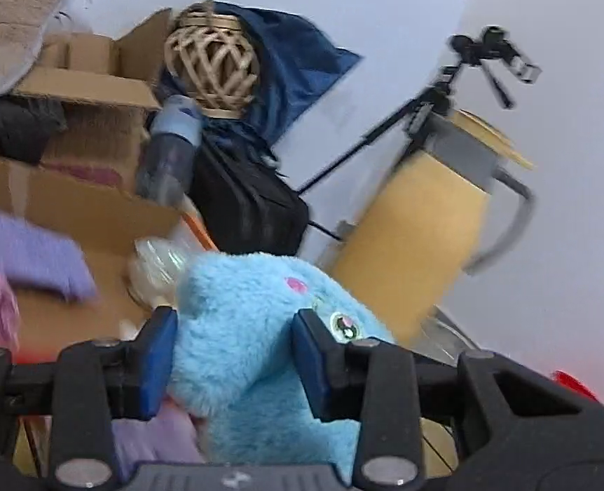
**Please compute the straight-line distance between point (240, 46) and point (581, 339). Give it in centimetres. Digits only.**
181.8

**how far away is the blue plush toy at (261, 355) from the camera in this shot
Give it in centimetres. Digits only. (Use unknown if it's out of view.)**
14.9

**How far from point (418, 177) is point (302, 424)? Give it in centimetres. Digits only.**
45.7

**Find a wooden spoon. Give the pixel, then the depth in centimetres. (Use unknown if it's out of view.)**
unknown

